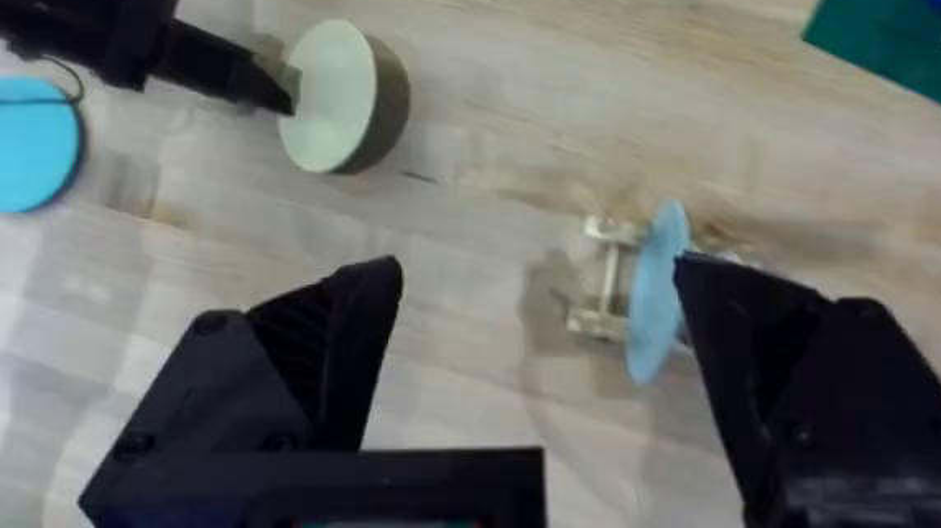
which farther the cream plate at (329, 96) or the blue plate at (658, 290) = The cream plate.
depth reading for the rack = 439 mm.
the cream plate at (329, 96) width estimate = 90 mm.
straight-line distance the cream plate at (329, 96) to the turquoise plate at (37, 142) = 268 mm.
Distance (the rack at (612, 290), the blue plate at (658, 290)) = 71 mm.
